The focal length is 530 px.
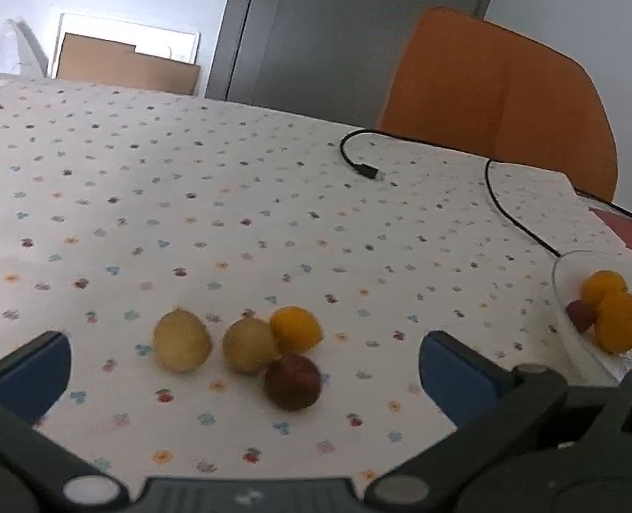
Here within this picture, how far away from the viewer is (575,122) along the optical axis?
2.689ft

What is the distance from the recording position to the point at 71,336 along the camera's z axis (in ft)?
0.737

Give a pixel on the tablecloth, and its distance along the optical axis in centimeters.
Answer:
(112, 203), 32.0 centimeters

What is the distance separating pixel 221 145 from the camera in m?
0.436

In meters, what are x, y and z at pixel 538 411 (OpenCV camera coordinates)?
(0.038, 0.027, 0.082)

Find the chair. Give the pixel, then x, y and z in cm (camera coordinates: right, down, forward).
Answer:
(494, 97), at (29.6, -24.9, 79.9)

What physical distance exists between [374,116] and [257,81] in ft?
1.421

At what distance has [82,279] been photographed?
0.256 m

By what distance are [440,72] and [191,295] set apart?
1.950ft

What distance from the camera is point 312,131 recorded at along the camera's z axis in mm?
524

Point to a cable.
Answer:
(489, 188)

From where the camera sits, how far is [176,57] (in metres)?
1.559

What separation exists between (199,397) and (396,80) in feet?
1.938

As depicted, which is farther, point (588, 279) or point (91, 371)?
point (588, 279)

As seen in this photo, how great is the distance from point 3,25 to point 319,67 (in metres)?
1.019

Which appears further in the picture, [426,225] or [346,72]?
[346,72]

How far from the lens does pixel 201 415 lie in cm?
21.6

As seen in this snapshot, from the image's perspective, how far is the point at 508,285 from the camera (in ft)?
1.267

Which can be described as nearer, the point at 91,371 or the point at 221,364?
the point at 91,371

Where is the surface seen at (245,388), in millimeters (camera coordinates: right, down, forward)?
(-31, 61, 237)
